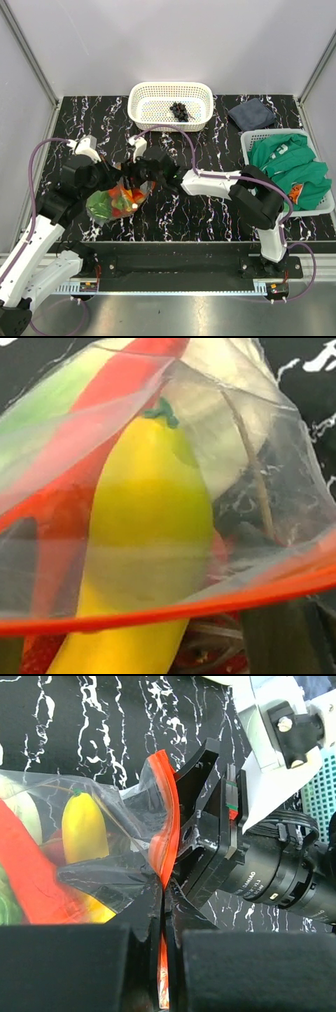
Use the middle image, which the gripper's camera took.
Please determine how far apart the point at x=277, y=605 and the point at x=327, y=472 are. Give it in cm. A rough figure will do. Approximately 16 centimetres
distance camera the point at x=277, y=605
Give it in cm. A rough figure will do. Approximately 10 centimetres
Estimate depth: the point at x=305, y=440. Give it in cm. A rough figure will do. Approximately 25 centimetres
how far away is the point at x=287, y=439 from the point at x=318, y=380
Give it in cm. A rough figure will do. Approximately 4 centimetres
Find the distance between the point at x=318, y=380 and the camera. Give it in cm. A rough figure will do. Approximately 26 centimetres
